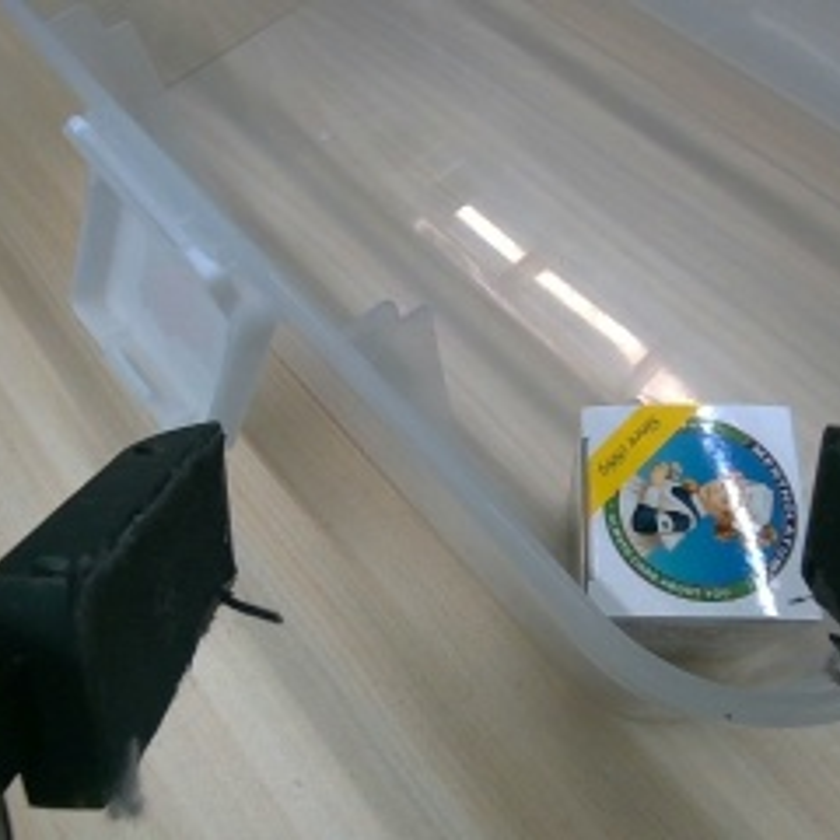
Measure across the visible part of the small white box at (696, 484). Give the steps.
Actual size ≈ 4.4 cm
Edges: (693, 406), (702, 620)
Size in the image = √((702 - 693)² + (620 - 406)²) = 214 px
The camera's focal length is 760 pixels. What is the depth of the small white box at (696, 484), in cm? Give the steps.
Distance from the camera = focal length × actual size / size in the image = 760 × 4.4 / 214 = 15.6 cm
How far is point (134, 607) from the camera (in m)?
0.071
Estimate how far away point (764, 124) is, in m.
0.279
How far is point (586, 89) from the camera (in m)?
0.295
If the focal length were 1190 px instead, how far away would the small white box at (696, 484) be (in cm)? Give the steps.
Distance from the camera = focal length × actual size / size in the image = 1190 × 4.4 / 214 = 24.5 cm
